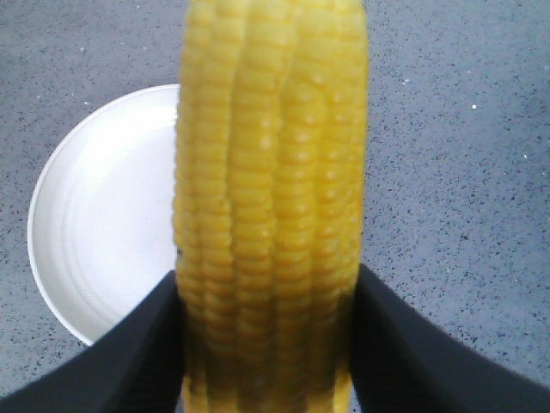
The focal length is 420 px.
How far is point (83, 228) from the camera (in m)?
0.307
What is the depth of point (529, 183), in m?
0.329
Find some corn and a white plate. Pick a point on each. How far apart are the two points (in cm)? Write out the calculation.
Corn: at (271, 126), depth ≈ 8.6 cm
White plate: at (101, 249), depth ≈ 30.3 cm
Offset in the image plane ≈ 13.0 cm
Depth offset = 30.3 - 8.6 = 21.7 cm
Straight-line distance = sqrt(offset in the image plane^2 + depth offset^2) = sqrt(13.0^2 + 21.7^2) = 25.3 cm
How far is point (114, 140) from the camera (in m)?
0.326
